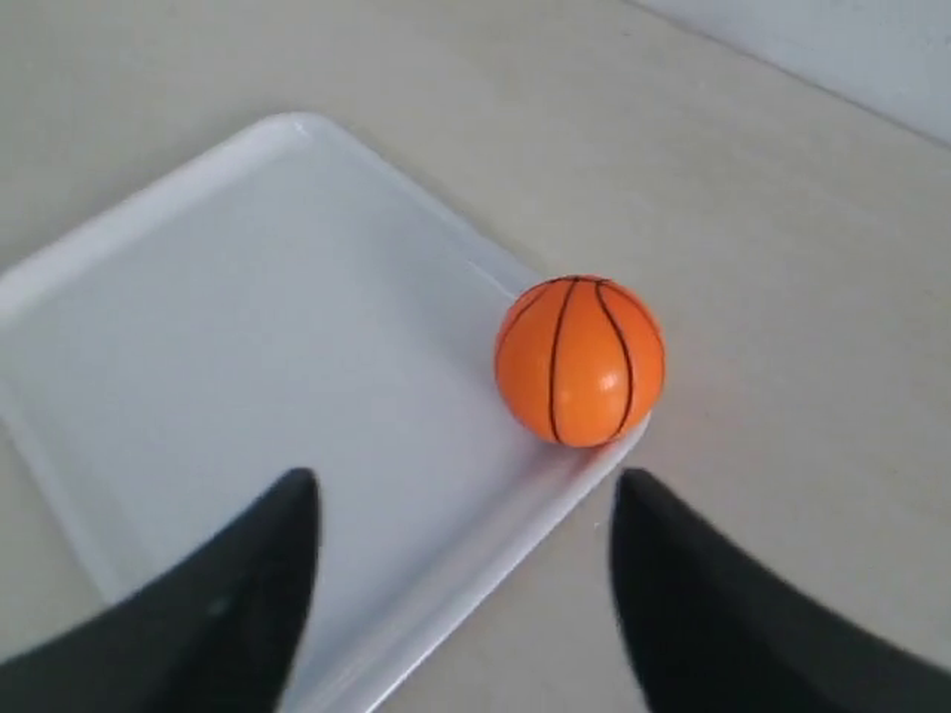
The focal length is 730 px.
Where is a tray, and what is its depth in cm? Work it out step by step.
Location: (283, 308)
Opposite edges: (97, 583), (461, 219)
Size in the image = √((461 − 97)² + (583 − 219)²) = 515 px
Real size ≈ 20.5 cm
Depth = focal length × real size / size in the image = 730 × 20.5 / 515 = 29.1 cm
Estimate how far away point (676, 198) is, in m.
0.344
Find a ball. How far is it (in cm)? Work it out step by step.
Location: (580, 345)
Opposite edges: (579, 275), (579, 446)
Size in the image = 446 − 275 = 171 px
Real size ≈ 5.4 cm
Depth = focal length × real size / size in the image = 730 × 5.4 / 171 = 23.1 cm
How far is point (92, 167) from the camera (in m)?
0.395
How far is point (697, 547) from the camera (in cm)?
9.1
